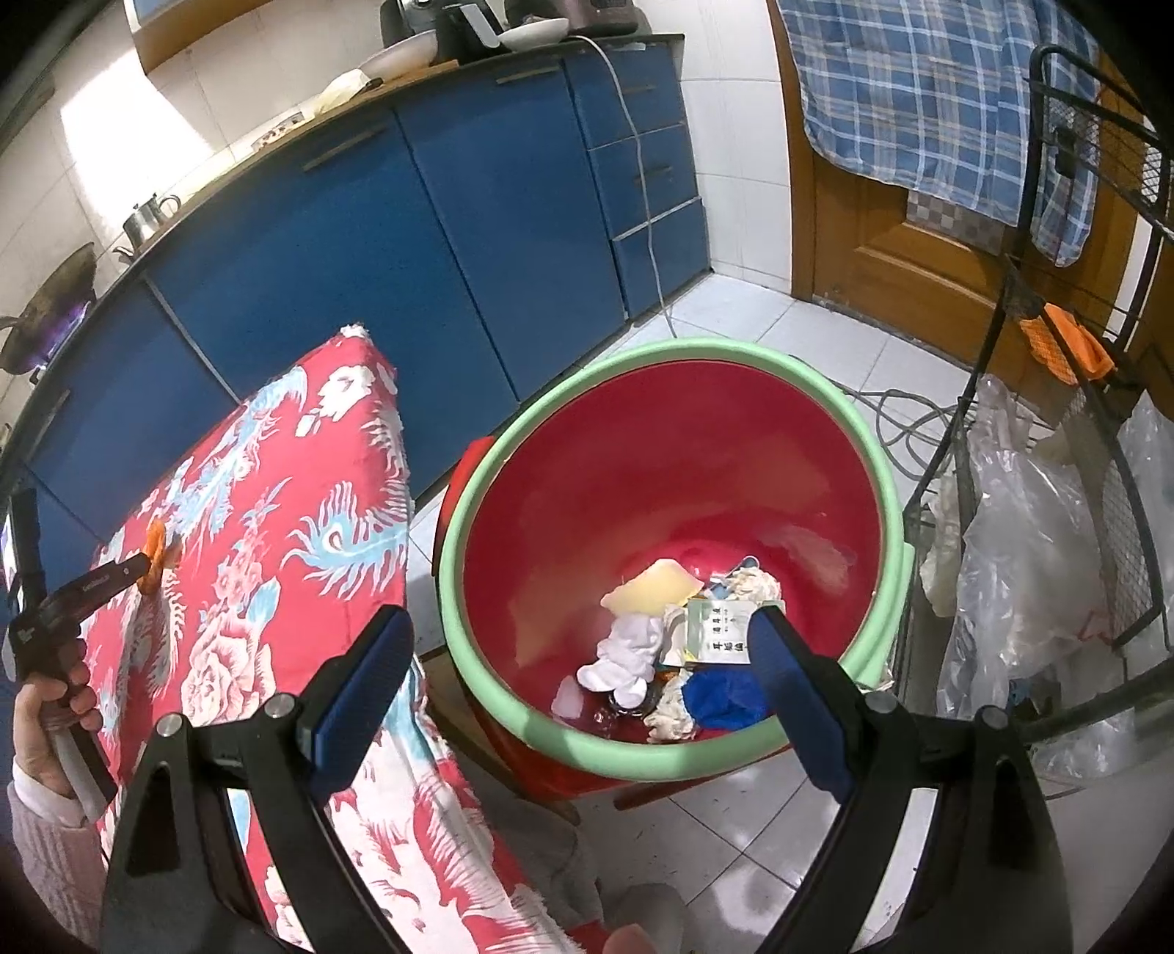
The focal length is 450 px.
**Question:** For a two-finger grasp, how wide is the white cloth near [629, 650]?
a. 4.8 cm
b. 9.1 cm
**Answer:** a

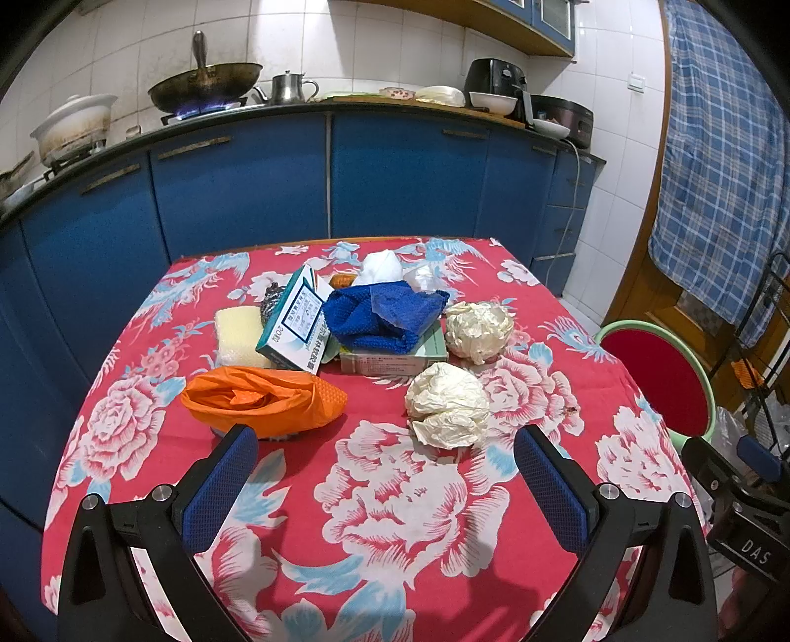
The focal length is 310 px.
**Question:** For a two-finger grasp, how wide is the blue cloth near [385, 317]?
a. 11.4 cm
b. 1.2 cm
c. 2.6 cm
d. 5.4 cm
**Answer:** d

